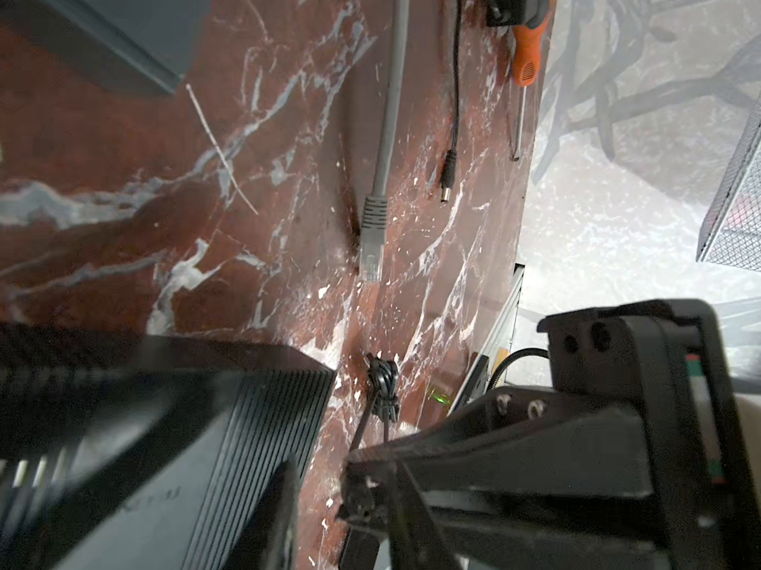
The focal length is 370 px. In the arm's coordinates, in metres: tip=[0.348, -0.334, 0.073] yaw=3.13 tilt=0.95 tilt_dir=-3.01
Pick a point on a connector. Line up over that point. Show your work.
Connector: pixel (375, 210)
Spot straight below the gripper: (248, 427)
Error right in the image ≈ 0.094 m
Error up in the image ≈ 0.046 m
Image right, in the arm's axes = (cos(yaw), sin(yaw)) = (cos(3.13), sin(3.13)) = (-1.000, 0.012)
Image up, in the arm's axes = (-sin(yaw), cos(yaw)) = (-0.012, -1.000)
Move = error right * image right + error up * image up = 0.094 * (-1.000, 0.012) + 0.046 * (-0.012, -1.000) = (-0.095, -0.045) m
Goal = tip + move = (0.348, -0.334) + (-0.095, -0.045) = (0.253, -0.379) m
Length of the move = sqrt((-0.095)^2 + (-0.045)^2) = 0.105 m
Lined up already (within 0.02 m)? 0.105 >= 0.02, so no
